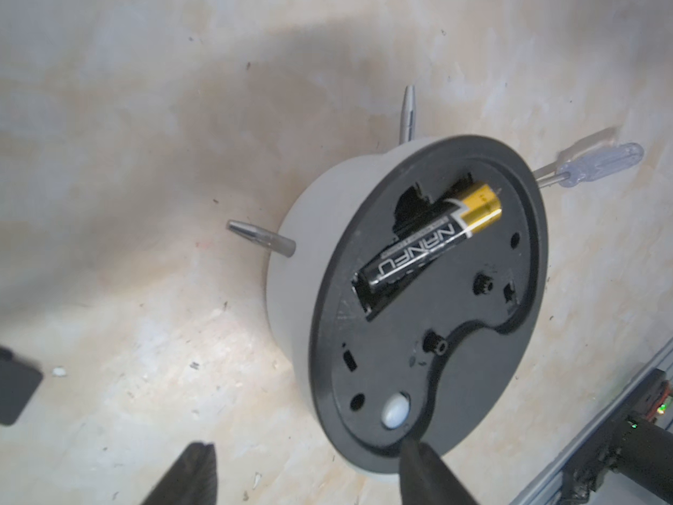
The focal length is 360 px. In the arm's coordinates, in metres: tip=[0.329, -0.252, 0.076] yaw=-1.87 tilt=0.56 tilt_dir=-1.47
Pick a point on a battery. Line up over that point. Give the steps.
Battery: pixel (466, 210)
Spot straight below the gripper: (222, 343)
Gap right in the image ≈ 0.065 m
Gap up in the image ≈ 0.053 m
Image right, in the arm's axes = (cos(yaw), sin(yaw)) = (cos(-1.87), sin(-1.87)) = (-0.295, -0.956)
Image up, in the arm's axes = (-sin(yaw), cos(yaw)) = (0.956, -0.295)
Move = gap right × image right + gap up × image up = 0.065 × (-0.295, -0.956) + 0.053 × (0.956, -0.295) = (0.031, -0.078) m
Goal = tip + move = (0.329, -0.252) + (0.031, -0.078) = (0.360, -0.330) m
Length of the move = √(0.031² + (-0.078)²) = 0.084 m
Lined up already (within 0.02 m)? 0.084 ≥ 0.02, so no
